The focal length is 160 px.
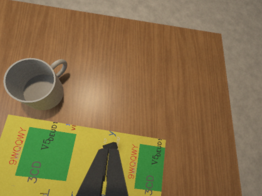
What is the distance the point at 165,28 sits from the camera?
500 millimetres

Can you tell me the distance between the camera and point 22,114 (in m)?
0.353

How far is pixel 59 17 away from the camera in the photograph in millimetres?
435

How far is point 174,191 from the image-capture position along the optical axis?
379 mm

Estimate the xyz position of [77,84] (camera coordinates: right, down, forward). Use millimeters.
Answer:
(-135, -34, 398)

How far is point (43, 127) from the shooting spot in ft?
1.158

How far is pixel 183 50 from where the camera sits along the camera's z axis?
493 millimetres

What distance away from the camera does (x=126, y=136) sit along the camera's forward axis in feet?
1.268

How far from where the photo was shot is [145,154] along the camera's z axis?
1.262 feet

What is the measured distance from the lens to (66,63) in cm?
35.4

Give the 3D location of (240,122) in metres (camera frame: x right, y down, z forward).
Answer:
(0.907, 0.206, 1.322)

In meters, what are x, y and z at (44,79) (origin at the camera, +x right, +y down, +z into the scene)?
(-0.210, -0.045, 0.380)
